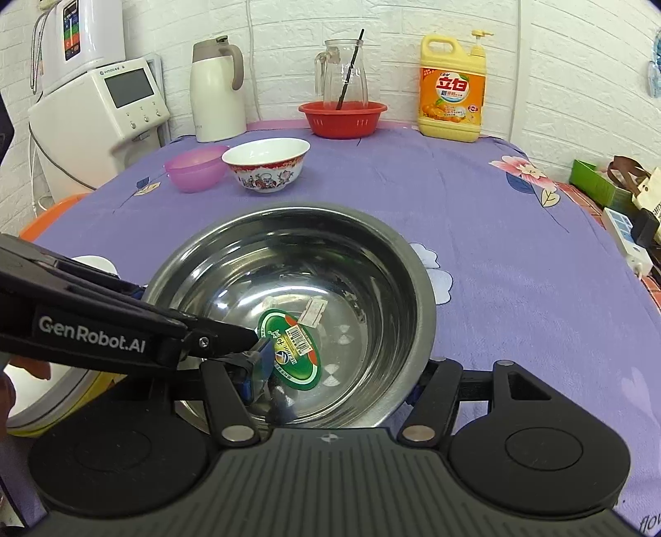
<question>The spot at (486, 300): more than 30cm from the lens or not?</question>
<answer>Nope.</answer>
<question>I'd like the distance from the camera to the spot at (341, 14).</question>
<answer>53.4cm.</answer>
<question>Does the camera see the screen at (129, 88) from a shorter distance than the spot at (150, 291)?</question>
<answer>Nope.</answer>
